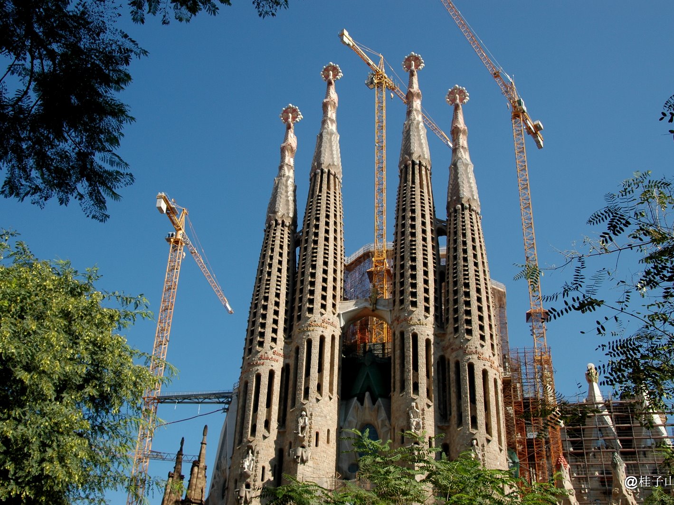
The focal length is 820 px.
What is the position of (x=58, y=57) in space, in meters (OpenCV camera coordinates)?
(-2.81, -1.97, 8.29)

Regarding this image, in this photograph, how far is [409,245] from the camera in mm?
39890

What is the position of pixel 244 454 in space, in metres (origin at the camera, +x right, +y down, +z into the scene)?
(-3.98, 8.69, 35.36)

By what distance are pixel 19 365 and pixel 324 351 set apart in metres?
22.1

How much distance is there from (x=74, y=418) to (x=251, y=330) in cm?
2205

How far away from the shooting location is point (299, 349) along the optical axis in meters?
37.8

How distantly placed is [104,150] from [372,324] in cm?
4400

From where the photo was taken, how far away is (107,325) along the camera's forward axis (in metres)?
19.8

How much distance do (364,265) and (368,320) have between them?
7547 mm

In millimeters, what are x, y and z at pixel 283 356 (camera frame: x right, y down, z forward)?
(-2503, 4905, 38722)

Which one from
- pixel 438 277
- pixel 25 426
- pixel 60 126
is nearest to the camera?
pixel 60 126

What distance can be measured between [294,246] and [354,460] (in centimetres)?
1208

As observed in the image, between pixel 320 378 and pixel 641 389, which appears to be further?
pixel 320 378

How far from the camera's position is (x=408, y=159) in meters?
43.6

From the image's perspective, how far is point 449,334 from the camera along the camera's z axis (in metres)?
37.3

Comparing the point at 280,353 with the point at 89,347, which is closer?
the point at 89,347

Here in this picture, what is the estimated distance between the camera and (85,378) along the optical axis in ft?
62.7

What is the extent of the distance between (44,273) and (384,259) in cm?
3668

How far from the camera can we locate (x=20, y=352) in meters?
16.7

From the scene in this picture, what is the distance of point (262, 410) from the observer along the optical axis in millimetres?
36462

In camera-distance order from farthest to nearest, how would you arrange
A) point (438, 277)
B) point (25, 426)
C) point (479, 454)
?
1. point (438, 277)
2. point (479, 454)
3. point (25, 426)

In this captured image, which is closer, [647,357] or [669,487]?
[647,357]

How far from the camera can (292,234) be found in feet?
142
